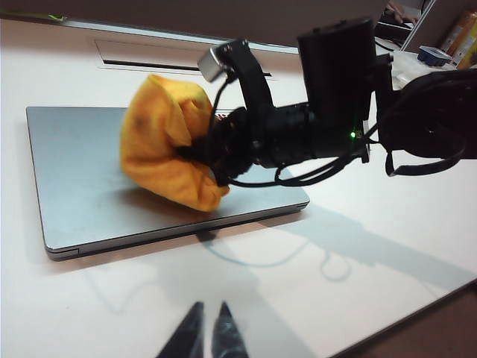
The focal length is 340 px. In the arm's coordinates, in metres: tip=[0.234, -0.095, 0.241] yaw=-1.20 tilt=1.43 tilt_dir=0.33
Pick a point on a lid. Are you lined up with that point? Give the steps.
Lid: pixel (75, 163)
Going straight down, the gripper lands: below the image
Offset right in the image ≈ -0.144 m
Offset up in the image ≈ 0.269 m
Image right, in the arm's axes = (cos(yaw), sin(yaw)) = (cos(-1.20), sin(-1.20)) = (0.362, -0.932)
Image up, in the arm's axes = (-sin(yaw), cos(yaw)) = (0.932, 0.362)
Move = offset right × image right + offset up × image up = -0.144 × (0.362, -0.932) + 0.269 × (0.932, 0.362) = (0.199, 0.232) m
Target = tip + move = (0.234, -0.095) + (0.199, 0.232) = (0.433, 0.137) m
Distance to move = √(0.199² + 0.232²) = 0.306 m
Lined up (within 0.02 m)? 0.306 ≥ 0.02, so no
